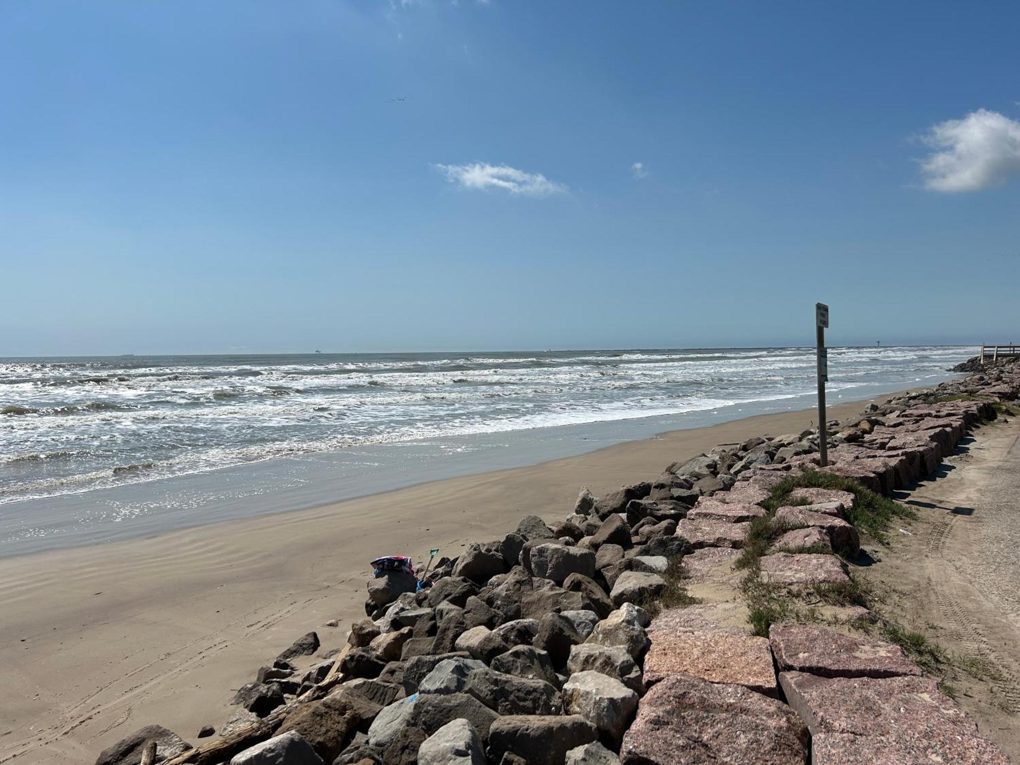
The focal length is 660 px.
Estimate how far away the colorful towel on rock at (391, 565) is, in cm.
540.6
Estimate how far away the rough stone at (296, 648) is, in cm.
447.7
